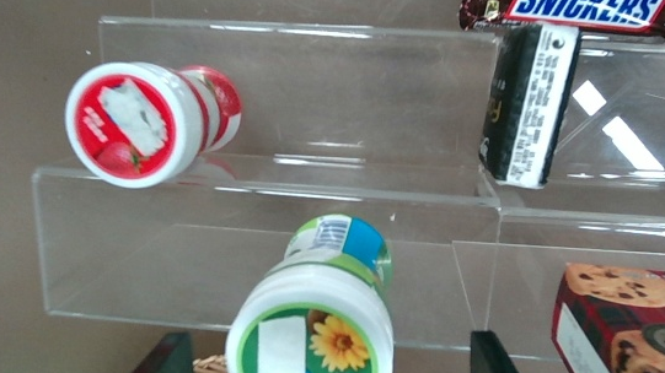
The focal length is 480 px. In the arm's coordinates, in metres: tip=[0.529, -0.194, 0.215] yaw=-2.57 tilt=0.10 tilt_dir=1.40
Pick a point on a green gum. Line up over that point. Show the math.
Green gum: at (317, 334)
Where the gripper would land: (333, 336)
Error right in the picture ≈ -0.003 m
Error up in the picture ≈ 0.004 m
Picture right, in the arm's axes = (cos(yaw), sin(yaw)) = (cos(-2.57), sin(-2.57)) = (-0.841, -0.541)
Picture up, in the arm's axes = (-sin(yaw), cos(yaw)) = (0.541, -0.841)
Move = error right × picture right + error up × picture up = -0.003 × (-0.841, -0.541) + 0.004 × (0.541, -0.841) = (0.005, -0.002) m
New position = tip + move = (0.529, -0.194) + (0.005, -0.002) = (0.534, -0.196) m
Length of the move = √(0.005² + (-0.002)²) = 0.005 m
Already lined up (within 0.02 m)? 0.005 < 0.02, so yes
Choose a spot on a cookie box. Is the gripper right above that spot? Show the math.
Cookie box: at (653, 339)
Where the gripper would land: (333, 336)
Error right in the picture ≈ 0.111 m
Error up in the picture ≈ -0.009 m
Picture right, in the arm's axes = (cos(yaw), sin(yaw)) = (cos(-2.57), sin(-2.57)) = (-0.841, -0.541)
Picture up, in the arm's axes = (-sin(yaw), cos(yaw)) = (0.541, -0.841)
Move = error right × picture right + error up × picture up = 0.111 × (-0.841, -0.541) + (-0.009) × (0.541, -0.841) = (-0.098, -0.052) m
New position = tip + move = (0.529, -0.194) + (-0.098, -0.052) = (0.431, -0.246) m
Length of the move = √((-0.098)² + (-0.052)²) = 0.111 m
Lined up (within 0.02 m)? 0.111 ≥ 0.02, so no
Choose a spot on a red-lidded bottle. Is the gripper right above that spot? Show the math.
Red-lidded bottle: at (150, 122)
Where the gripper would land: (333, 336)
Error right in the picture ≈ -0.083 m
Error up in the picture ≈ 0.067 m
Picture right, in the arm's axes = (cos(yaw), sin(yaw)) = (cos(-2.57), sin(-2.57)) = (-0.841, -0.541)
Picture up, in the arm's axes = (-sin(yaw), cos(yaw)) = (0.541, -0.841)
Move = error right × picture right + error up × picture up = -0.083 × (-0.841, -0.541) + 0.067 × (0.541, -0.841) = (0.106, -0.011) m
New position = tip + move = (0.529, -0.194) + (0.106, -0.011) = (0.635, -0.205) m
Length of the move = √(0.106² + (-0.011)²) = 0.107 m
Lined up (within 0.02 m)? 0.107 ≥ 0.02, so no
